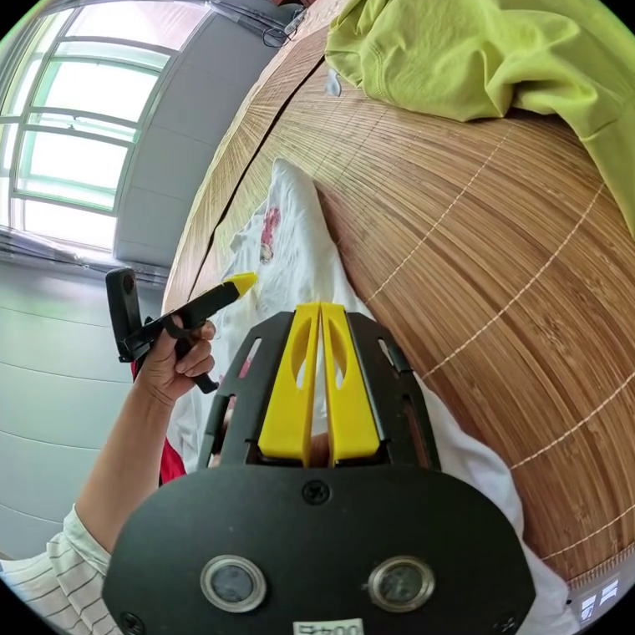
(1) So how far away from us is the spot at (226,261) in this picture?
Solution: about 440 mm
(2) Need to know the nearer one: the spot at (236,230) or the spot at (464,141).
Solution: the spot at (464,141)
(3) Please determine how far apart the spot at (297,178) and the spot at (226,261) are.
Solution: about 266 mm
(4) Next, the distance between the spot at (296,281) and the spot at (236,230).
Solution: about 290 mm
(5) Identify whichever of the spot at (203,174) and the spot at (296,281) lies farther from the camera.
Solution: the spot at (203,174)
